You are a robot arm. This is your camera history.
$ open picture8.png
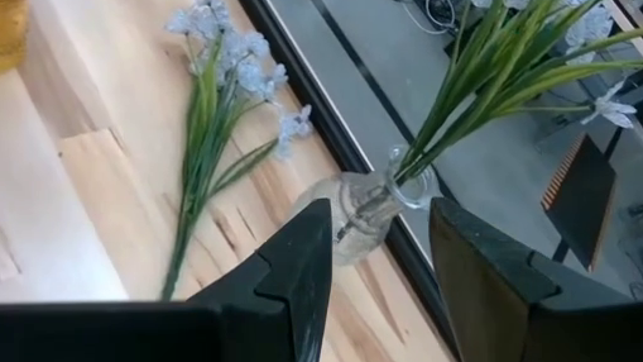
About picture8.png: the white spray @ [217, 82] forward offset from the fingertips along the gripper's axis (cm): 26.3
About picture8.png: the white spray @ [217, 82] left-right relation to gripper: left
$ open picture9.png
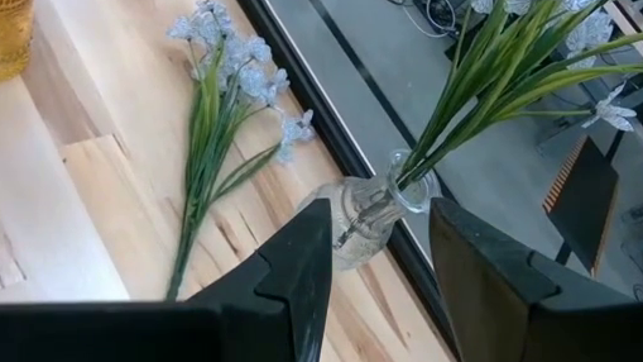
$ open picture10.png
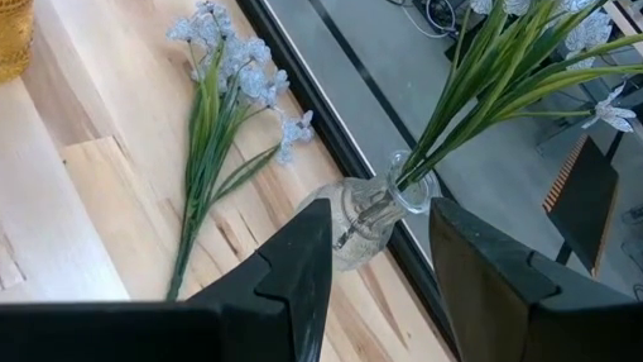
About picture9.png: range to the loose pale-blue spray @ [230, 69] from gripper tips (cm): 30.0
